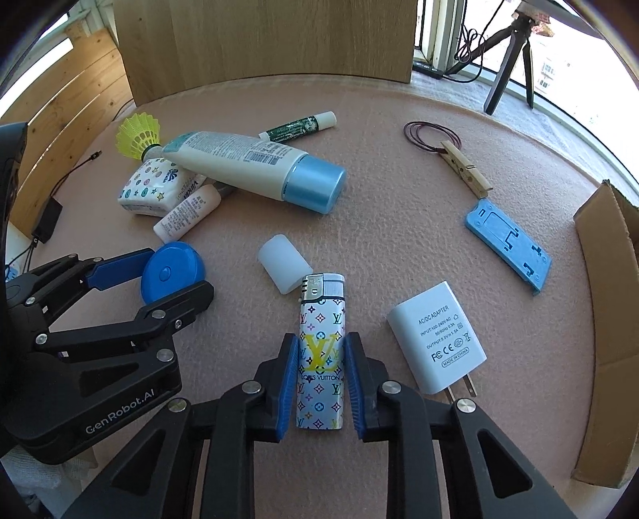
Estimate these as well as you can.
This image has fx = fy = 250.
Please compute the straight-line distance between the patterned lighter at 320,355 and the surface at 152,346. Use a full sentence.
From the patterned lighter at 320,355 to the surface at 152,346 it is 3.0 inches.
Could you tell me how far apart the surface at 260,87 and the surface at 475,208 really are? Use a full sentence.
The distance separating the surface at 260,87 and the surface at 475,208 is roughly 12.0 inches.
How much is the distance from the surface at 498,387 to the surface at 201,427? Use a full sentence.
The real-world distance between the surface at 498,387 and the surface at 201,427 is approximately 5.9 inches.
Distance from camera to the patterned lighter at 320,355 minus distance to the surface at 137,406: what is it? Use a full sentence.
The depth of the patterned lighter at 320,355 exceeds that of the surface at 137,406 by 2.2 inches.
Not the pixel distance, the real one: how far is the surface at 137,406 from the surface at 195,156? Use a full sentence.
From the surface at 137,406 to the surface at 195,156 it is 6.0 inches.
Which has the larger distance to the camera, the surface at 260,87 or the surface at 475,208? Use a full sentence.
In terms of distance to the camera, between the surface at 260,87 and the surface at 475,208 the larger belongs to the surface at 260,87.
